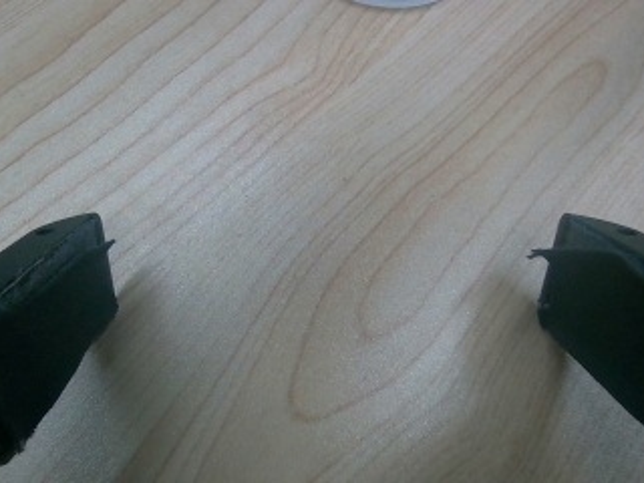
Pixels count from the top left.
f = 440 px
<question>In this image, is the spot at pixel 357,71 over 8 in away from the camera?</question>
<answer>No.</answer>
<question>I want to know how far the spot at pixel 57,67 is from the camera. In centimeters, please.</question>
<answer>Approximately 11.6 cm.</answer>
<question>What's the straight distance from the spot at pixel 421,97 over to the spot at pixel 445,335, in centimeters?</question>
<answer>Approximately 6.3 cm.</answer>
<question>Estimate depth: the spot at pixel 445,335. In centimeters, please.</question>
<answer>Approximately 9.4 cm.</answer>
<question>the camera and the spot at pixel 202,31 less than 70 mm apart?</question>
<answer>No.</answer>
